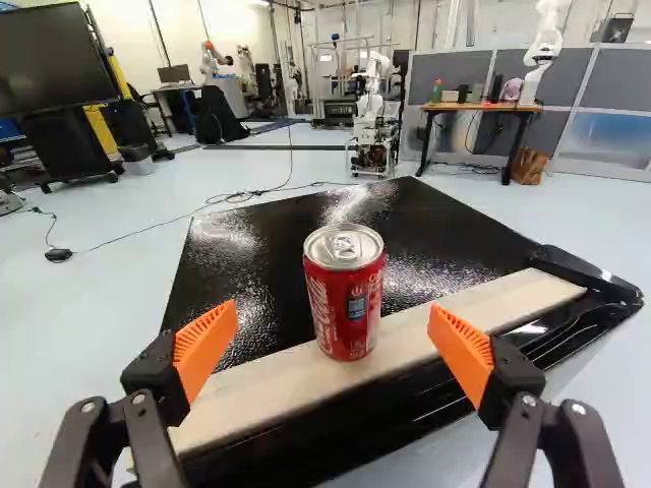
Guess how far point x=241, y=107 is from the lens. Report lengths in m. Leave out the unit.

6.702

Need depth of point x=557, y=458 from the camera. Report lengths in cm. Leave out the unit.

9.7

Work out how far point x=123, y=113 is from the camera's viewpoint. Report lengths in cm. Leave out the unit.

326.4

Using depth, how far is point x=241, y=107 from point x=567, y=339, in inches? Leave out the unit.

323.1

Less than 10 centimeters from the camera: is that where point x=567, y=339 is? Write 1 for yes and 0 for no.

0

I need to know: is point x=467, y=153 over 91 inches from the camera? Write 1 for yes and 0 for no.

1

